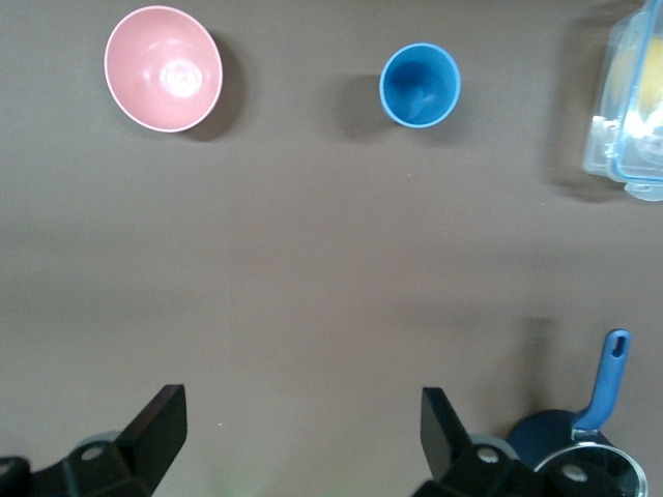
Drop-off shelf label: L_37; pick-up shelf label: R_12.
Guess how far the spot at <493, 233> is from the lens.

56.6 cm

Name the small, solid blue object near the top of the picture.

It is a blue cup.

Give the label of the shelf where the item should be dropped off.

The drop-off shelf label is L_37.

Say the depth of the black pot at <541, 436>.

58.4 cm

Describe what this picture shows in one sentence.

A pink bowl, a blue cup, a clear container and a dark pot with a blue handle sit on a plain grey-brown surface, with black gripper fingers at the bottom edge.

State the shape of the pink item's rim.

Round, like a circle

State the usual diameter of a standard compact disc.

A standard compact disc is 12 centimetres across.

